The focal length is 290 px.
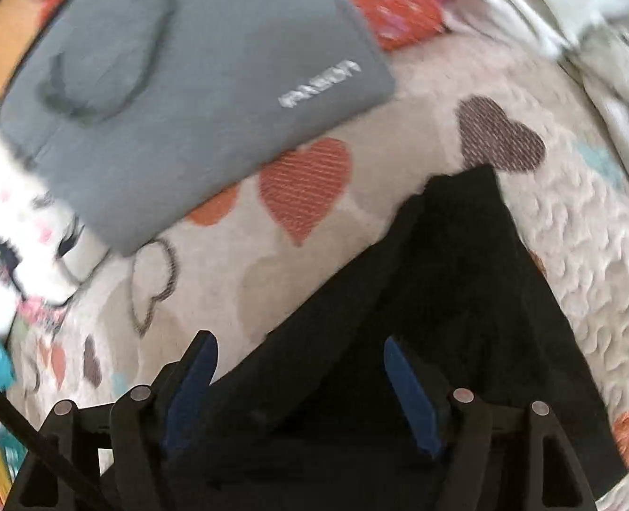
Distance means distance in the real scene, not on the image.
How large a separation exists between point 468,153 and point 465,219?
0.056 meters

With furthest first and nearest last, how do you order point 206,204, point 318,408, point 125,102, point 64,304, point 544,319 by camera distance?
point 64,304 > point 206,204 > point 125,102 > point 318,408 > point 544,319

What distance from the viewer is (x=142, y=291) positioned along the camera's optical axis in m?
0.290

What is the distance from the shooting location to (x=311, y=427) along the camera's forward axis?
157mm

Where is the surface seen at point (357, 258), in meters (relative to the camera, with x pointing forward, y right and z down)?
(0.189, 0.028, 0.002)

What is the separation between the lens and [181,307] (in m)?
0.253

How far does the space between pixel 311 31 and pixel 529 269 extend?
0.763 feet

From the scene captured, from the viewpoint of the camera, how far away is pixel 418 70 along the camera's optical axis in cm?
22.0

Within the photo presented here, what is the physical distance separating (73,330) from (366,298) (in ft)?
1.611

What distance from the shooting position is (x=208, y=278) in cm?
24.7

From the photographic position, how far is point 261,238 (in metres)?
0.235

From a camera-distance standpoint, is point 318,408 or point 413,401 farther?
point 318,408

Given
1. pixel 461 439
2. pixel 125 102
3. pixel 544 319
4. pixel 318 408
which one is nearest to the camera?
pixel 461 439

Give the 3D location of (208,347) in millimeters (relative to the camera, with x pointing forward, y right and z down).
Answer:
(105, -41, 37)

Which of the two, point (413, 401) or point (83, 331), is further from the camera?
point (83, 331)

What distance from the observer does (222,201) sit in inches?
10.56

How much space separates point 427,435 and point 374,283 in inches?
4.17

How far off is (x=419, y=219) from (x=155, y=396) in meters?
0.172

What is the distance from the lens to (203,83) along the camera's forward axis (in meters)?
0.202

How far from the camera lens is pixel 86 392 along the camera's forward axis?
30.8 centimetres

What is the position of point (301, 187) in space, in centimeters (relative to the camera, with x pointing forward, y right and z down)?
(23.3, -1.1, -5.6)

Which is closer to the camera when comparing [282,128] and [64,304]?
[282,128]

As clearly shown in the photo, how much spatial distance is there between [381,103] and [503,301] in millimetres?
182
